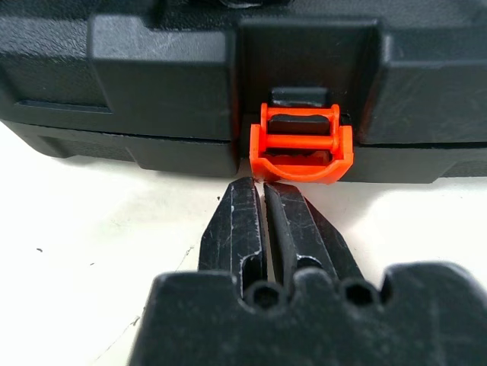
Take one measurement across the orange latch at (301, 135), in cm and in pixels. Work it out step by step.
True span ≈ 2.1 cm
Edge pixels: (301, 181), (302, 108)
Span in the image = √((302 − 301)² + (181 − 108)²) = 73 px
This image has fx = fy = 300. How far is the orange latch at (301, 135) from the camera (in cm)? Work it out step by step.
Distance from the camera = focal length × true span / span in the image = 300 × 2.1 / 73 = 8.6 cm
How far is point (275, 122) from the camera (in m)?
0.086
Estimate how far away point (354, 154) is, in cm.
9.5
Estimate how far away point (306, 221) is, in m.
0.073
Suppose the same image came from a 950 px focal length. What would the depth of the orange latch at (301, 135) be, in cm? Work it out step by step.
Distance from the camera = focal length × true span / span in the image = 950 × 2.1 / 73 = 27.3 cm
